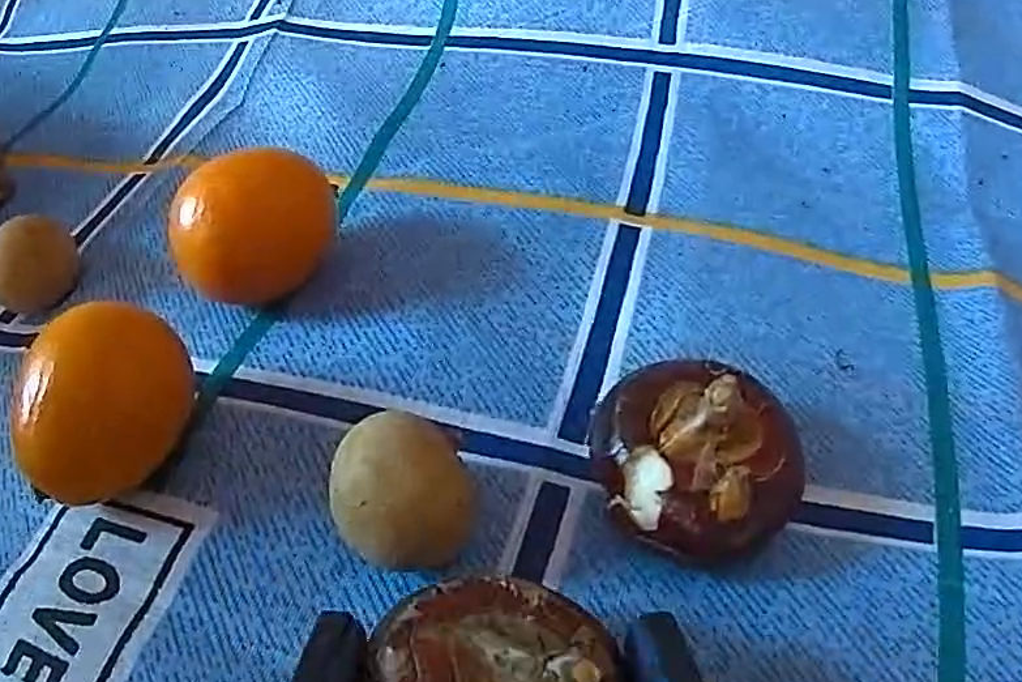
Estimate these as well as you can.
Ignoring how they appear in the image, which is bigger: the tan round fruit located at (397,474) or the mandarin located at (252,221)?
The mandarin.
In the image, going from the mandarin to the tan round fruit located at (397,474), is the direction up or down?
Down.
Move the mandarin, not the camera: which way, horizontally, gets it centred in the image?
Right.
